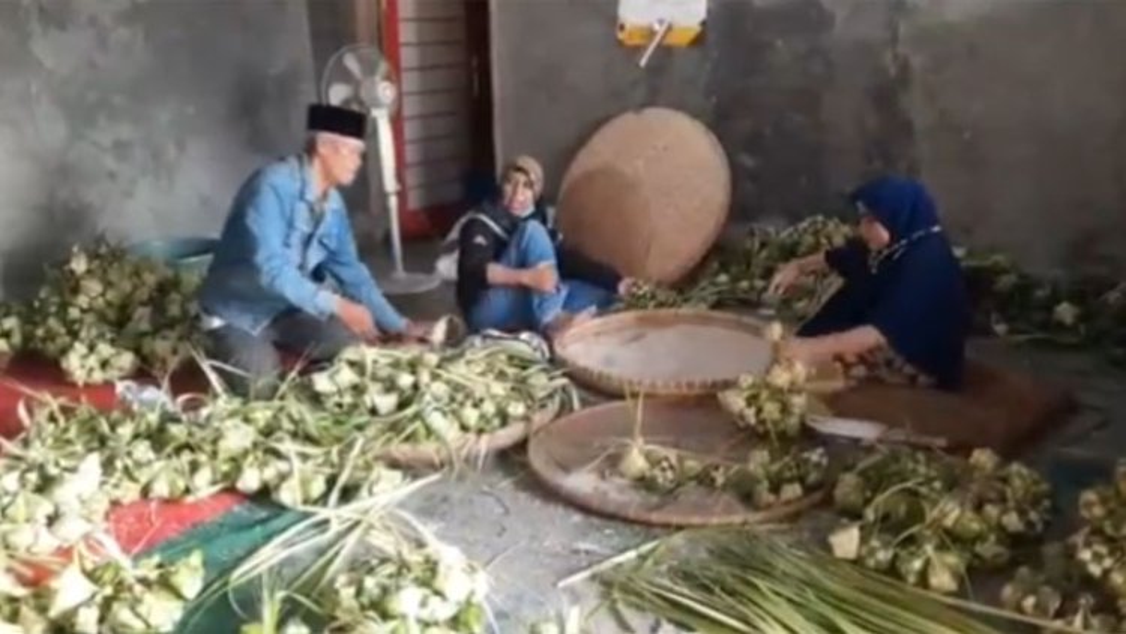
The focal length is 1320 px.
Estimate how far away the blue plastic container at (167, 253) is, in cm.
478.1
